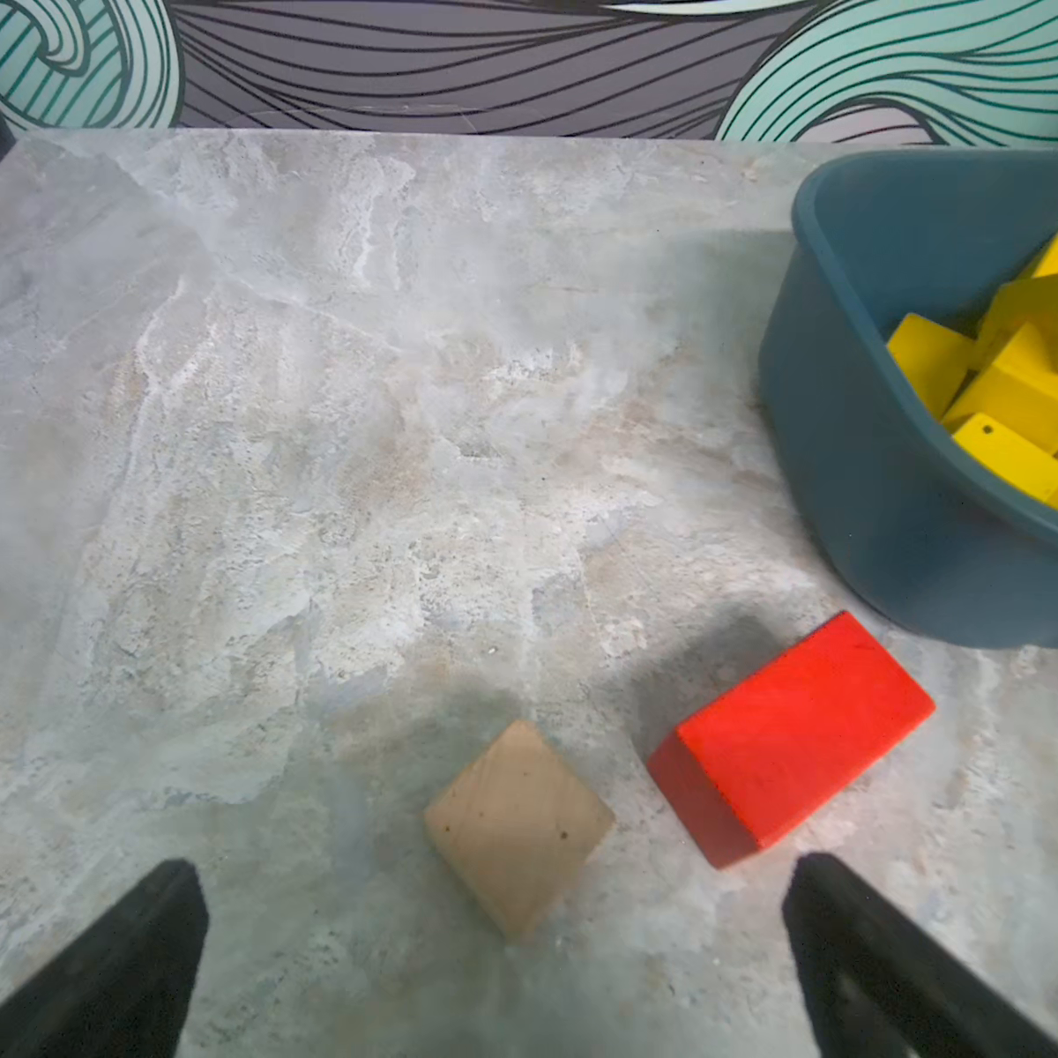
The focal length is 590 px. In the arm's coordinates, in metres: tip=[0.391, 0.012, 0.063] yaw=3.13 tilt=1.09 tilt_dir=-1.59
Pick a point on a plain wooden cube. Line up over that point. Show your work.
Plain wooden cube: pixel (516, 825)
Going straight down, the gripper lands at: (495, 888)
Offset right in the image: about 0.004 m
Offset up in the image: about 0.010 m
Image right, in the arm's axes = (cos(yaw), sin(yaw)) = (cos(3.13), sin(3.13)) = (-1.000, 0.012)
Image up, in the arm's axes = (-sin(yaw), cos(yaw)) = (-0.012, -1.000)
Move = offset right * image right + offset up * image up = 0.004 * (-1.000, 0.012) + 0.010 * (-0.012, -1.000) = (-0.004, -0.010) m
Goal = tip + move = (0.391, 0.012) + (-0.004, -0.010) = (0.387, 0.002) m
Distance to move = sqrt((-0.004)^2 + (-0.010)^2) = 0.011 m
Lined up already (within 0.02 m)? 0.011 < 0.02, so yes
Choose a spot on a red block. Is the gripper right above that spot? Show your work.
Red block: pixel (791, 733)
Going straight down, the gripper lands at: (495, 888)
Offset right in the image: about 0.065 m
Offset up in the image: about 0.028 m
Image right, in the arm's axes = (cos(yaw), sin(yaw)) = (cos(3.13), sin(3.13)) = (-1.000, 0.012)
Image up, in the arm's axes = (-sin(yaw), cos(yaw)) = (-0.012, -1.000)
Move = offset right * image right + offset up * image up = 0.065 * (-1.000, 0.012) + 0.028 * (-0.012, -1.000) = (-0.065, -0.027) m
Goal = tip + move = (0.391, 0.012) + (-0.065, -0.027) = (0.326, -0.015) m
Distance to move = sqrt((-0.065)^2 + (-0.027)^2) = 0.070 m
Lined up (within 0.02 m)? 0.070 >= 0.02, so no
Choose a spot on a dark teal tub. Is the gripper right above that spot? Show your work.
Dark teal tub: pixel (851, 439)
Going straight down, the gripper lands at: (495, 888)
Offset right in the image: about 0.096 m
Offset up in the image: about 0.099 m
Image right, in the arm's axes = (cos(yaw), sin(yaw)) = (cos(3.13), sin(3.13)) = (-1.000, 0.012)
Image up, in the arm's axes = (-sin(yaw), cos(yaw)) = (-0.012, -1.000)
Move = offset right * image right + offset up * image up = 0.096 * (-1.000, 0.012) + 0.099 * (-0.012, -1.000) = (-0.097, -0.098) m
Goal = tip + move = (0.391, 0.012) + (-0.097, -0.098) = (0.294, -0.086) m
Distance to move = sqrt((-0.097)^2 + (-0.098)^2) = 0.138 m
Lined up (within 0.02 m)? 0.138 >= 0.02, so no
